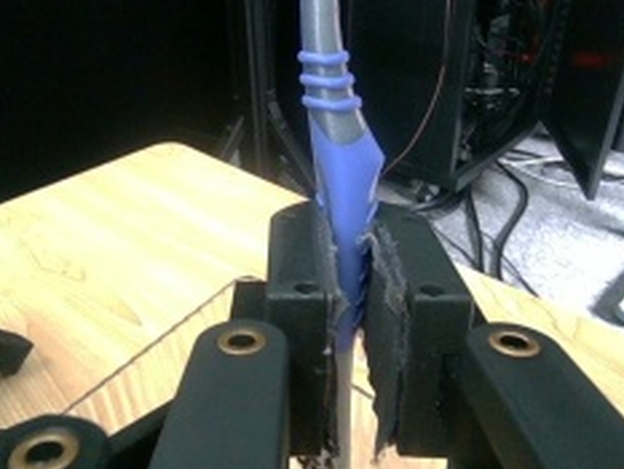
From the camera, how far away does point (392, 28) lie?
4.863 ft

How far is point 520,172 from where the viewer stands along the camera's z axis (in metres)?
1.913

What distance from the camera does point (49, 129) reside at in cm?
97.6

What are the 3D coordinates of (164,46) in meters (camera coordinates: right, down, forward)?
(-0.291, -0.369, 1.128)

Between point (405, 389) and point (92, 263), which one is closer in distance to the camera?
point (405, 389)

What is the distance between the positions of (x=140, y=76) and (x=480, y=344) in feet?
3.725

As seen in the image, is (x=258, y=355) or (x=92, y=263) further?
(x=92, y=263)

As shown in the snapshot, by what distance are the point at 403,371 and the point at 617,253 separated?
1.647 m

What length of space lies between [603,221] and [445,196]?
43.4cm

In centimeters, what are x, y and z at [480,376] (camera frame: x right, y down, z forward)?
(1.9, 1.6, 6.8)

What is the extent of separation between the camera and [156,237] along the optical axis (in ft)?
1.553

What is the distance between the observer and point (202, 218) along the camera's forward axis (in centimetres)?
49.7

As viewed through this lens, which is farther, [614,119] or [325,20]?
[614,119]

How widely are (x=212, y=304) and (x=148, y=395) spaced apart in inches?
1.56

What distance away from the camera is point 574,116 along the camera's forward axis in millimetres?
1692

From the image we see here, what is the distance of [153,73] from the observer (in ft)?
3.702

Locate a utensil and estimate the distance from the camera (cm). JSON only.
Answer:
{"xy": [341, 183], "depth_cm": 9.6}

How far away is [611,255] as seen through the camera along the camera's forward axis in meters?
1.518
